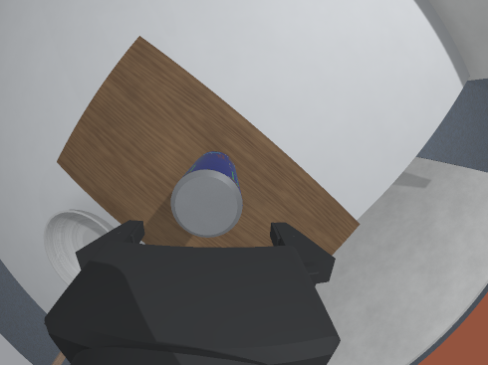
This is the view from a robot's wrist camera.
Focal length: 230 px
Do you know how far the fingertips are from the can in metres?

0.028 metres

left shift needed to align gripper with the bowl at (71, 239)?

yes

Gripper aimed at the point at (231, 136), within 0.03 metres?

no

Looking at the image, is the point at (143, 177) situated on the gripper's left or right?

left

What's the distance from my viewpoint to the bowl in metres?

0.299 metres

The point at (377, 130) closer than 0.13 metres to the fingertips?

no

